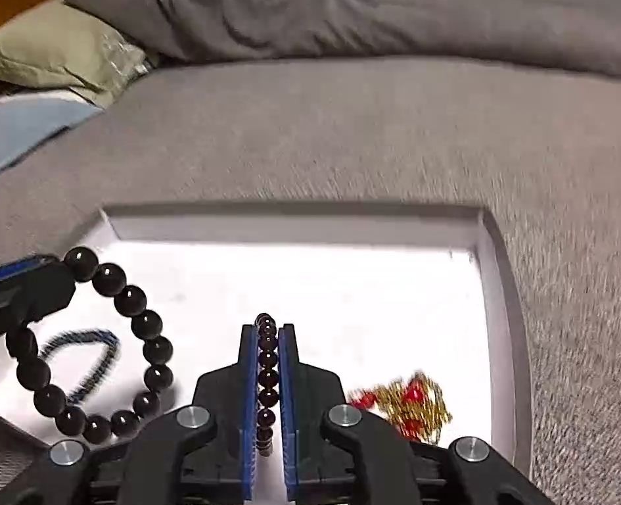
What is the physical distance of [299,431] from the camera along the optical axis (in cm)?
7.9

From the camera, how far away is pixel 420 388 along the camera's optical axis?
177 mm

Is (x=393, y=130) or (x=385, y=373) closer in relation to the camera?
(x=385, y=373)

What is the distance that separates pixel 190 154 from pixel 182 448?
42.4 centimetres

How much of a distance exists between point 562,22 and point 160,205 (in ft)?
2.517

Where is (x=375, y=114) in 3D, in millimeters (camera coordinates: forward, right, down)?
(477, 83, -169)

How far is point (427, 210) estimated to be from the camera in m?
0.239

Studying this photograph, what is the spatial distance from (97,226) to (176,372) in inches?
6.33

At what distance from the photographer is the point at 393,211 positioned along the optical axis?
246 mm

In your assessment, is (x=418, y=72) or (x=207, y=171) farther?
(x=418, y=72)

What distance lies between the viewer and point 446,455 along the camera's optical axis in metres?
0.071

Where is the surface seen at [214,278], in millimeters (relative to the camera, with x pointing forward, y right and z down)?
(264, -64, 17)

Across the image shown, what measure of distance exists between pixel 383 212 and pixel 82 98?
751mm

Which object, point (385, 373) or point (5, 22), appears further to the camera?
point (5, 22)

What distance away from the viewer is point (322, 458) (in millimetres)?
73

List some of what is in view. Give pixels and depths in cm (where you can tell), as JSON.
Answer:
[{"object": "green pillow", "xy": [52, 53], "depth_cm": 70.7}, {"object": "blue bead bracelet", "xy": [85, 356]}, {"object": "tray", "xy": [302, 221], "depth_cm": 26.6}]

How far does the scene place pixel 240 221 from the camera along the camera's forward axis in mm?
278

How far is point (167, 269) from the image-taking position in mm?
277
